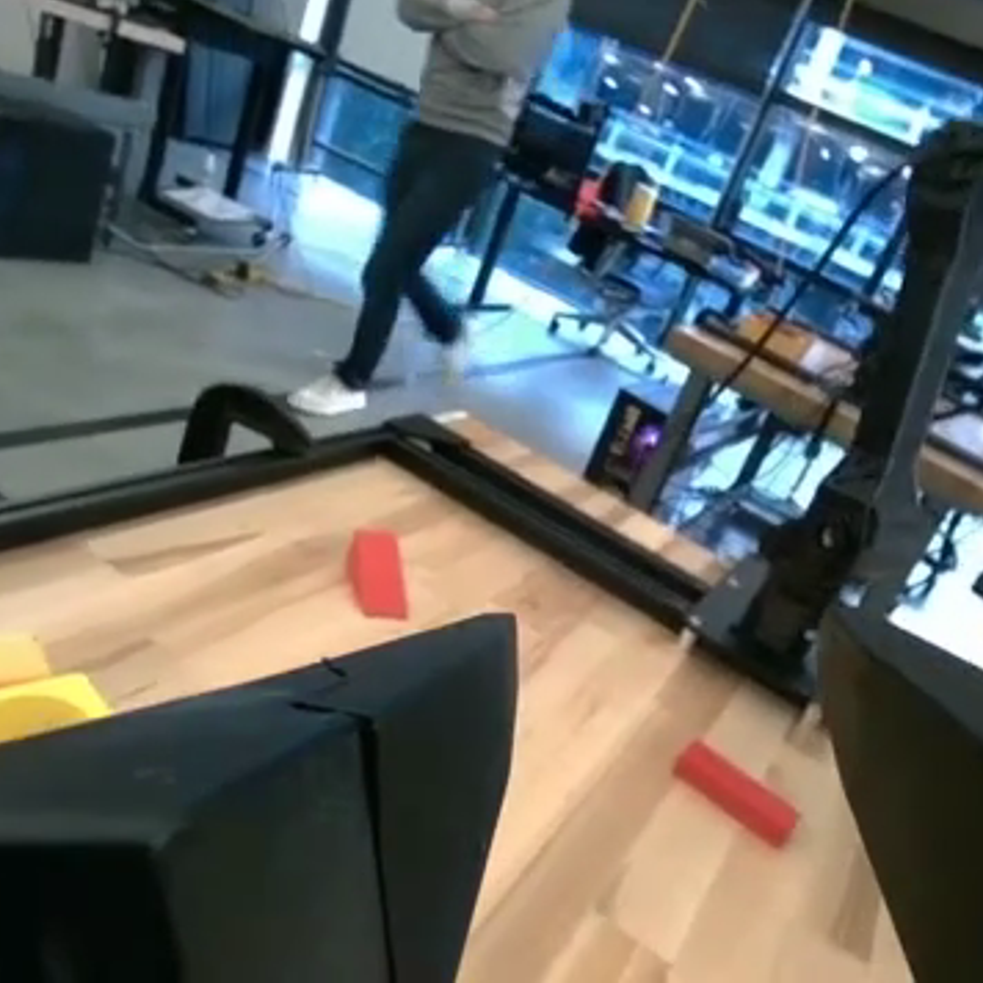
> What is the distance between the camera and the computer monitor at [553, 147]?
Seen from the camera, the computer monitor at [553, 147] lies at a depth of 464.1 centimeters.
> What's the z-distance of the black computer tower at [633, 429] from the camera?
The black computer tower at [633, 429] sits 286.7 centimeters from the camera.
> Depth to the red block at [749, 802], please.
The red block at [749, 802] has a depth from the camera of 53.0 centimeters.
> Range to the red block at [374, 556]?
Seen from the camera, the red block at [374, 556] lies at a depth of 60.0 centimeters.
